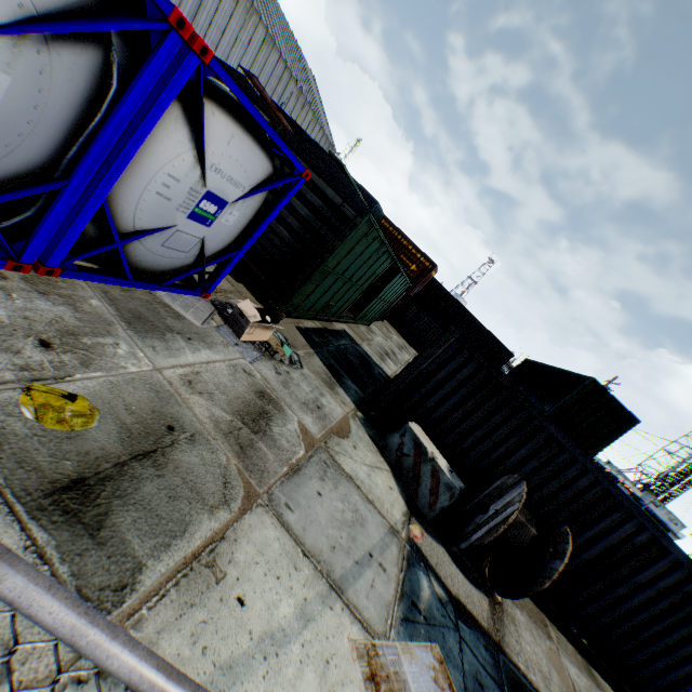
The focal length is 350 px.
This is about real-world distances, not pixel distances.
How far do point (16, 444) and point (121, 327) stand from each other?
6.74 feet

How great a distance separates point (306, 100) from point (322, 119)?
9247 mm

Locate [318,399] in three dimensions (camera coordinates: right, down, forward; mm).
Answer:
(-566, 1099, 7102)

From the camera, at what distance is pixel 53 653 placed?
1881mm

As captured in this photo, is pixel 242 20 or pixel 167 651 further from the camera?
pixel 242 20

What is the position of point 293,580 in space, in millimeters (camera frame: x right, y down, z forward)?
(-513, 2289, 3383)

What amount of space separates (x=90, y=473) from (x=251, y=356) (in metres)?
3.69

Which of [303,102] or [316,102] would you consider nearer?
[303,102]

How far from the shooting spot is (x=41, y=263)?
387 cm

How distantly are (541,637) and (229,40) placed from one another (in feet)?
141

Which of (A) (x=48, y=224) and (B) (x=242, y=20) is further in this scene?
(B) (x=242, y=20)

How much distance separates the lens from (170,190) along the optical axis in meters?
4.33

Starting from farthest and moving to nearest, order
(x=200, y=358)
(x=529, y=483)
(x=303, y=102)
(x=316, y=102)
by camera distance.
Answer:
(x=316, y=102), (x=303, y=102), (x=529, y=483), (x=200, y=358)

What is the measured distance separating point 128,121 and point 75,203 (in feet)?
3.58

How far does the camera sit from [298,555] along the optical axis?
12.0 ft

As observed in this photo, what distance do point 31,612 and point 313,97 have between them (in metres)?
59.8

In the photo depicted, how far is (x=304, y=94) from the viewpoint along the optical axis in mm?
42625

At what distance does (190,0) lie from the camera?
86.7ft

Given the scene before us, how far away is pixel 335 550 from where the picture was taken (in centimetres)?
413

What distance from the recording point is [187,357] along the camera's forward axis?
4820mm

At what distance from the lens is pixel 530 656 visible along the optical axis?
5703 mm

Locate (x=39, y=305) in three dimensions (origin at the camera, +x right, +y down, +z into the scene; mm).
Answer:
(-3167, -419, 3574)

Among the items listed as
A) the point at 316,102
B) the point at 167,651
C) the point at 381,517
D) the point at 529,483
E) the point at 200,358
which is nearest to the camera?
the point at 167,651
